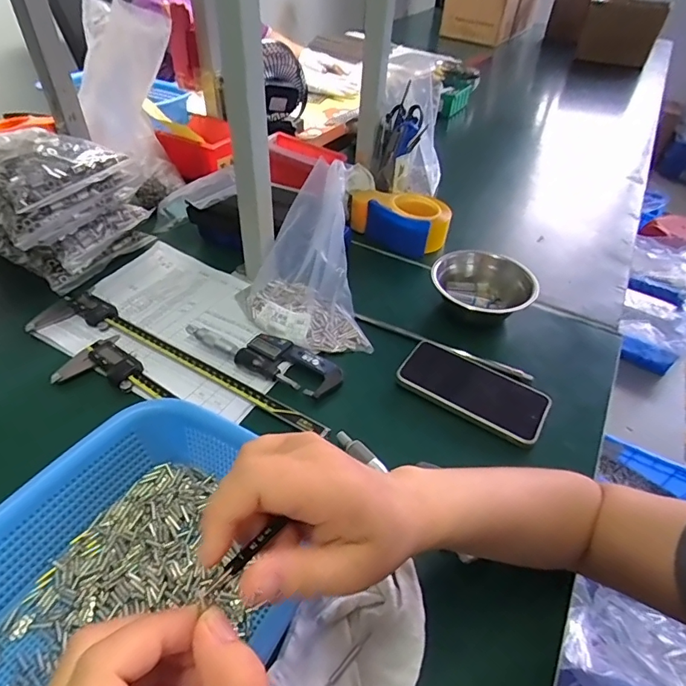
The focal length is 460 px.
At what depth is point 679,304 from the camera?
61.78 inches

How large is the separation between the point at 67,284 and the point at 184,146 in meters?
0.316

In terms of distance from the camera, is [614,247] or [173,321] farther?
[614,247]

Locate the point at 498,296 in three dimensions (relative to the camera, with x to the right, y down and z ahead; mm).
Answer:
(205, -61, 606)

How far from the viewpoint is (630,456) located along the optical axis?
1063 millimetres

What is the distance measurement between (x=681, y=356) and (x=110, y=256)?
1.603 m

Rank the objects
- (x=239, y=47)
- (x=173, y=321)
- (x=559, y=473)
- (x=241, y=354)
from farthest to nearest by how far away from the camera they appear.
(x=173, y=321), (x=241, y=354), (x=239, y=47), (x=559, y=473)

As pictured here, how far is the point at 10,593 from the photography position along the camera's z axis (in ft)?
1.103

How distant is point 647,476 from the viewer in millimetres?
1054

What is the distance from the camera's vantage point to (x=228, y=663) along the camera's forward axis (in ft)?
0.514

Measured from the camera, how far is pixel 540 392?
0.492m

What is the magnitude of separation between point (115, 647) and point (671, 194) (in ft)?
9.476

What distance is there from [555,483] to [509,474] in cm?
3.8

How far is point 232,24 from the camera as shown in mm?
416

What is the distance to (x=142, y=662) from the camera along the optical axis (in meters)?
0.153

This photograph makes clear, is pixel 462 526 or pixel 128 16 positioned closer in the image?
pixel 462 526

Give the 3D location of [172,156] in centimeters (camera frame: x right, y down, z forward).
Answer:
(-28.6, -31.3, 77.2)

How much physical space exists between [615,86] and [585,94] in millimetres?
160

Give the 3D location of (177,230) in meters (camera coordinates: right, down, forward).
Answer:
(-0.250, -0.170, 0.696)

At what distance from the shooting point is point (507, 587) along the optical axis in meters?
0.344

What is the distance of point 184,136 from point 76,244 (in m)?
0.291

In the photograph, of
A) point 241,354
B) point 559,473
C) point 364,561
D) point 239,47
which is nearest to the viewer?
point 364,561

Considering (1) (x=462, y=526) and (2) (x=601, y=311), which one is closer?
(1) (x=462, y=526)
